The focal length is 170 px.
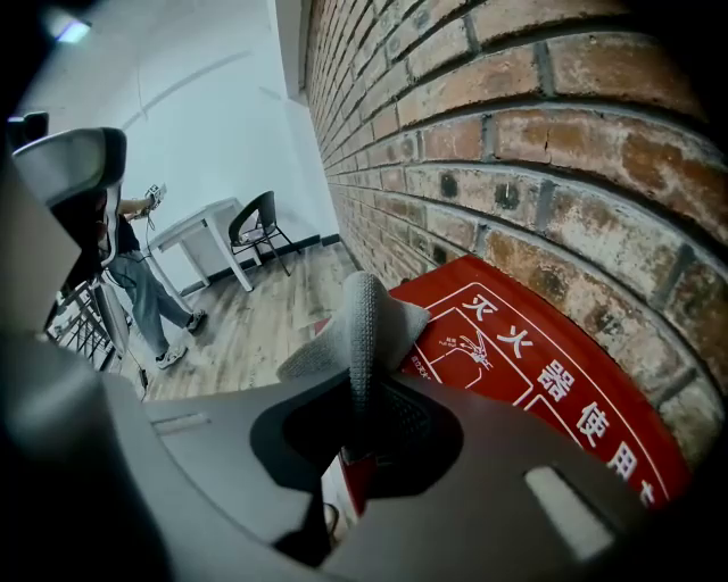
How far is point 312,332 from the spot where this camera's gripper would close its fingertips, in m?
0.82

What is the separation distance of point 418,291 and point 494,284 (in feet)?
0.24

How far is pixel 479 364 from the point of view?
0.304 ft

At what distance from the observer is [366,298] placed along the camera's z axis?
0.357 ft

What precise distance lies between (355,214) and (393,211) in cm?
43.1

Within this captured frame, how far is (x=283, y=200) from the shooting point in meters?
1.48

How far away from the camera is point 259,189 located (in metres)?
1.35

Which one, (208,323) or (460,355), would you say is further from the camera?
(208,323)

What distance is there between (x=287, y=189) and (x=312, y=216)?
0.36 meters

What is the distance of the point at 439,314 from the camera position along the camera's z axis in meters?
0.13

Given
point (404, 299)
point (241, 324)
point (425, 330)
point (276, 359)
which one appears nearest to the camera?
point (425, 330)

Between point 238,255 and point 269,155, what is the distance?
107.4 centimetres

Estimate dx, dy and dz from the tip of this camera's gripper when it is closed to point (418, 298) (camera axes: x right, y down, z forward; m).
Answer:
(0.055, -0.041, 0.045)

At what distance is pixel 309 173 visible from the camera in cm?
135.1

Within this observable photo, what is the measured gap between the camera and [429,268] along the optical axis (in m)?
0.33

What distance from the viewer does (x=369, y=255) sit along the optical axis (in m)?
0.80

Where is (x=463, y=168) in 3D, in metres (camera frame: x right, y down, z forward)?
(0.117, -0.137, 0.164)

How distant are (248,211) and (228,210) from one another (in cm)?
58.0

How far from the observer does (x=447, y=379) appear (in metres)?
0.09

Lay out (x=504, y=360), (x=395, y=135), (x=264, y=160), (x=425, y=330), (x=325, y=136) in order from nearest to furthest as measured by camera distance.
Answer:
(x=504, y=360)
(x=425, y=330)
(x=395, y=135)
(x=325, y=136)
(x=264, y=160)

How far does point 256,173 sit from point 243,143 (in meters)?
0.31

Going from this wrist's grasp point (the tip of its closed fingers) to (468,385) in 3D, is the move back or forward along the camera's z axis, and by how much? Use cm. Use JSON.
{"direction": "back", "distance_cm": 2.1}

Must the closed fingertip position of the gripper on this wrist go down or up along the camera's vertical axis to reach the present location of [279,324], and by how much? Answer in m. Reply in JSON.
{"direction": "down", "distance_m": 0.183}

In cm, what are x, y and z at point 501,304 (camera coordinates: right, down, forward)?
(11.2, 1.6, 11.9)

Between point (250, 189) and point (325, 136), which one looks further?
point (250, 189)

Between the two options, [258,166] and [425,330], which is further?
[258,166]

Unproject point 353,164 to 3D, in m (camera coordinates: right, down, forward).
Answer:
(-0.042, -0.435, 0.544)
